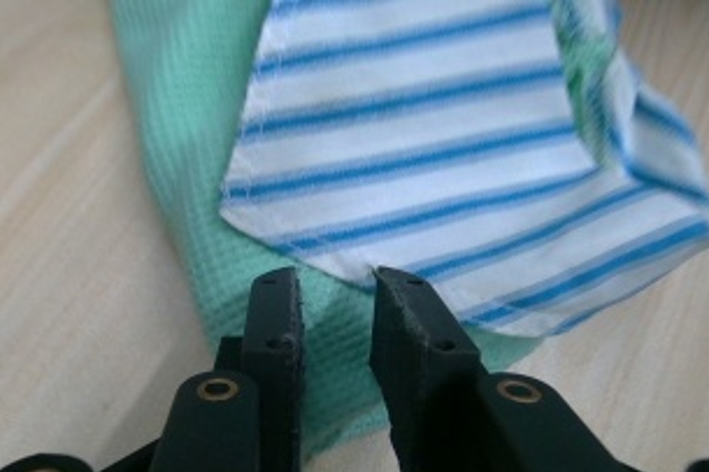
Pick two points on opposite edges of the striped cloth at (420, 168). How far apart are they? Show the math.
Real size ~ 11.1 cm
Endpoints: (228, 168), (700, 168)
Apparent size = 700 - 228 = 472 px
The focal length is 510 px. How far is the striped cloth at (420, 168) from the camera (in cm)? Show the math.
Depth = focal length * real size / apparent size = 510 * 11.1 / 472 = 12.0 cm
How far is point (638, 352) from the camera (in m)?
0.140
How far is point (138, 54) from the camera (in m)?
0.154
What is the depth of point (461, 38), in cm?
12.3
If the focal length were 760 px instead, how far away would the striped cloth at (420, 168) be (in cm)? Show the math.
Depth = focal length * real size / apparent size = 760 * 11.1 / 472 = 17.9 cm
